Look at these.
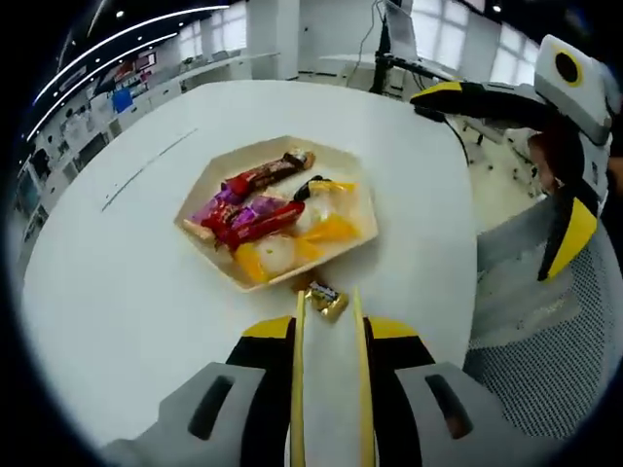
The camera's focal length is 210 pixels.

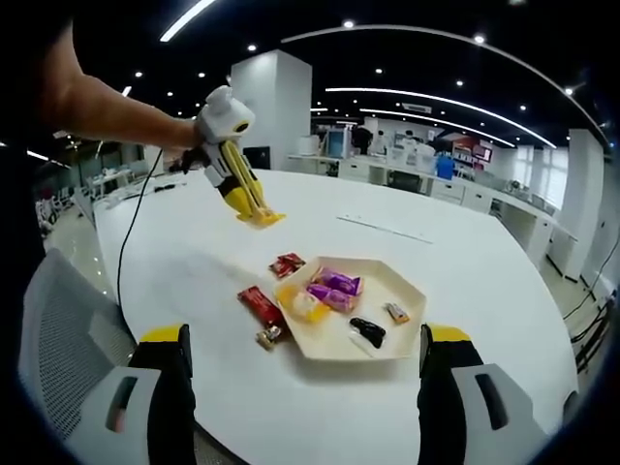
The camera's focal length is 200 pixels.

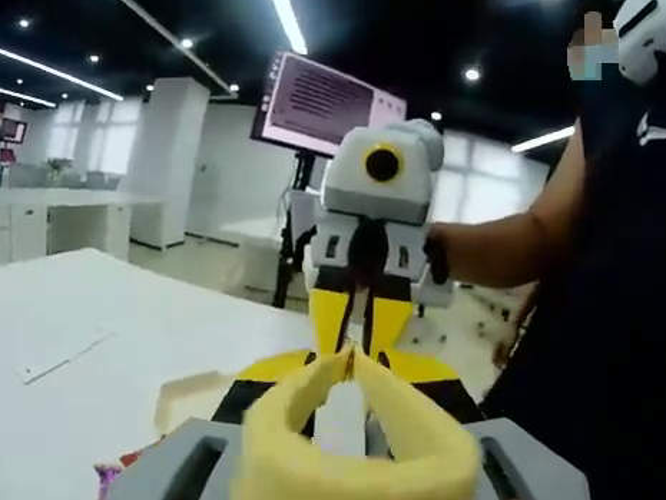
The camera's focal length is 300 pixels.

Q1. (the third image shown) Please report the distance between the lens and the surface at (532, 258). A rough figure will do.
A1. I'd say 31cm.

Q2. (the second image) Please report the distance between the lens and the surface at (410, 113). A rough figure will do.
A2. Close to 465cm.

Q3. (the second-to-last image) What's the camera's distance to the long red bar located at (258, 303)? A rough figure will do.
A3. Maybe 27cm.

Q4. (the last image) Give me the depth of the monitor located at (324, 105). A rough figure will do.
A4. About 98cm from the camera.

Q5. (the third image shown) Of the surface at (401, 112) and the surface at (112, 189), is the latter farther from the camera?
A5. yes

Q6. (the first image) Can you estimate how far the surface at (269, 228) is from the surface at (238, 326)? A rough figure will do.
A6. Just about 9cm.

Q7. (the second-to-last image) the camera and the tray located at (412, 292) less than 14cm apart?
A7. no

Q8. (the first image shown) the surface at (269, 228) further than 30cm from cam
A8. no

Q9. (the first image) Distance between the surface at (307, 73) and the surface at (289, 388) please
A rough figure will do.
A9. I'd say 550cm.

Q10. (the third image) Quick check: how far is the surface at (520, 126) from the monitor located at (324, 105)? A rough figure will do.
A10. I get 453cm.

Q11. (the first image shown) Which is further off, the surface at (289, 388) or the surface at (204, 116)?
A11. That's the surface at (204, 116).

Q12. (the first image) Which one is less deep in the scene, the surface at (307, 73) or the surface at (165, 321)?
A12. The surface at (165, 321) is nearer the lens.

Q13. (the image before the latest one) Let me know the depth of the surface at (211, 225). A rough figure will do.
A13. 54cm from the camera.

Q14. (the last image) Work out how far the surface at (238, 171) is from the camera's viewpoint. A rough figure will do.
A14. It's about 481cm away.

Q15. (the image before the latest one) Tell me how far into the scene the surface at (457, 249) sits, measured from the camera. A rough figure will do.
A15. About 45cm.

